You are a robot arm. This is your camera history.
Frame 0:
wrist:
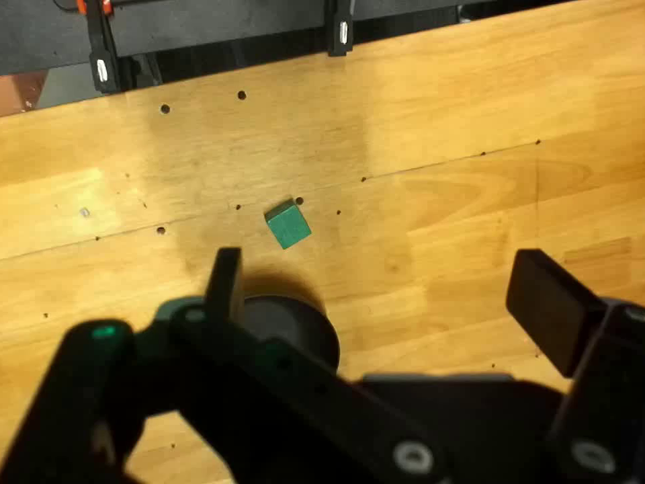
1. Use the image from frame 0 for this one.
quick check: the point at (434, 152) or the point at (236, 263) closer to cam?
the point at (236, 263)
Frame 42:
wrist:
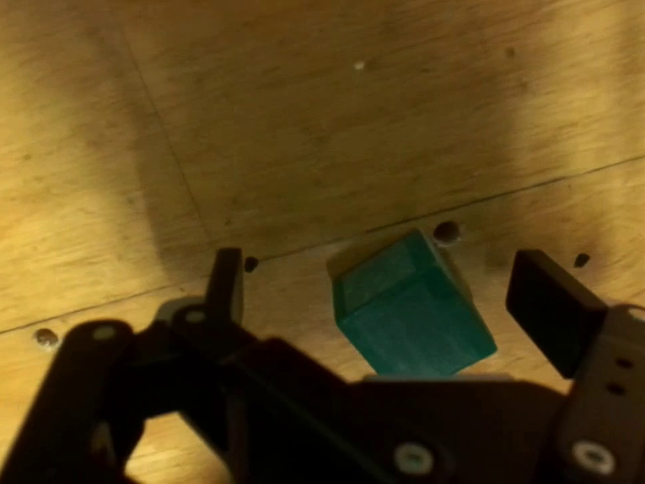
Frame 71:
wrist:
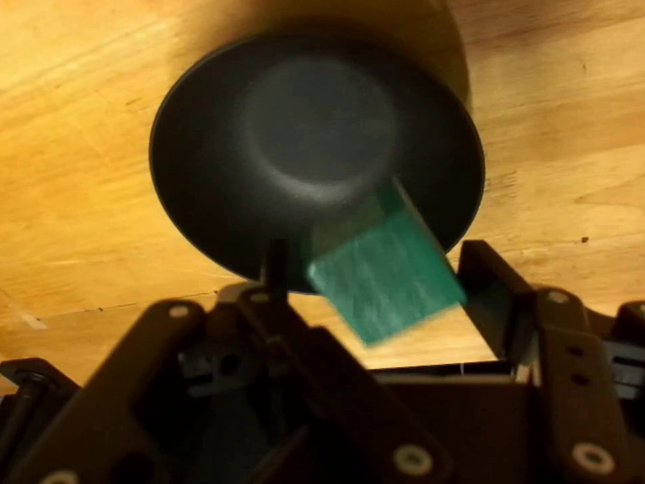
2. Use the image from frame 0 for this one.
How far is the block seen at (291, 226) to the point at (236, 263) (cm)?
39.7 centimetres
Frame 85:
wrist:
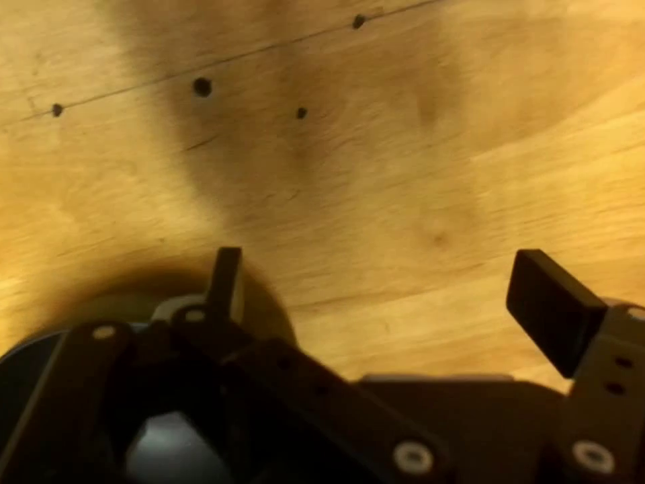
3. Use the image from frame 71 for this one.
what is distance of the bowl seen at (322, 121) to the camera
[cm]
28.2 centimetres
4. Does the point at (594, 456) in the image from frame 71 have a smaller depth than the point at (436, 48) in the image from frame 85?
yes
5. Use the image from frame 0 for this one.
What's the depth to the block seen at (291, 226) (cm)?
54.0 centimetres
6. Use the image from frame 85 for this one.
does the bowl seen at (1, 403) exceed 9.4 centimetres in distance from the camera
yes
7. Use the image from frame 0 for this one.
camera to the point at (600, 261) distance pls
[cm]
64.9 centimetres
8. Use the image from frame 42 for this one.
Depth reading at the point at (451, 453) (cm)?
7.7 centimetres
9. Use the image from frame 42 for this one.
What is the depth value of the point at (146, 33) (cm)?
14.0 centimetres
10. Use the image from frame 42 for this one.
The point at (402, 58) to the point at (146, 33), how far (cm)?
7.5 centimetres
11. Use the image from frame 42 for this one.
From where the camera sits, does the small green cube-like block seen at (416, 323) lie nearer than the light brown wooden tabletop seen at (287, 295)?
yes
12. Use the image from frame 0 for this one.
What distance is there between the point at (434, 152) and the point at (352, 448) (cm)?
52.6 centimetres
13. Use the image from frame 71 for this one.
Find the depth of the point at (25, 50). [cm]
27.5 centimetres
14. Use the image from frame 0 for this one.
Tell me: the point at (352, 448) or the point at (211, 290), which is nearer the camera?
the point at (352, 448)
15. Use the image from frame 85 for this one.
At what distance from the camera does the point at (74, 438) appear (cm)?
7.5 centimetres
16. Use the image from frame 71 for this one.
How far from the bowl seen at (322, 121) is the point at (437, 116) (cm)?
6.6 centimetres
